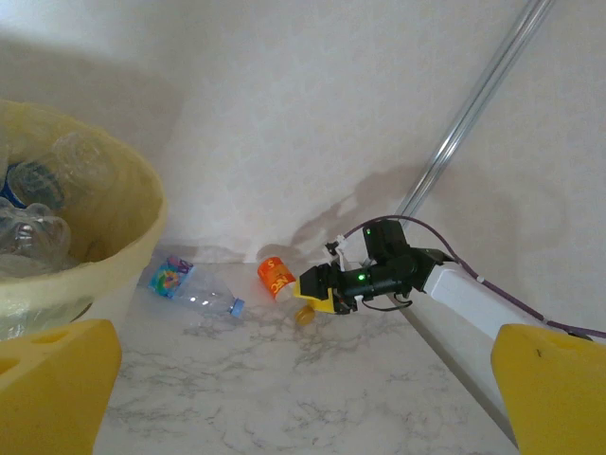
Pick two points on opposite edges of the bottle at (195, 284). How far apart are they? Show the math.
Physical size: about 6.7 cm
Endpoints: (186, 304), (202, 270)
Size in pixels = sqrt((202 - 186)^2 + (304 - 270)^2) = 38 px
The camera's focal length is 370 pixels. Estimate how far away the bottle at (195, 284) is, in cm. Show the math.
Depth = focal length * physical size / size in pixels = 370 * 6.7 / 38 = 65.2 cm
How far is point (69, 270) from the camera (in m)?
0.23
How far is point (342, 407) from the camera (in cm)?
61.1
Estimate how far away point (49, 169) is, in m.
0.39
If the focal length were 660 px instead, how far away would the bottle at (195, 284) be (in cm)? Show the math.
Depth = focal length * physical size / size in pixels = 660 * 6.7 / 38 = 116.4 cm
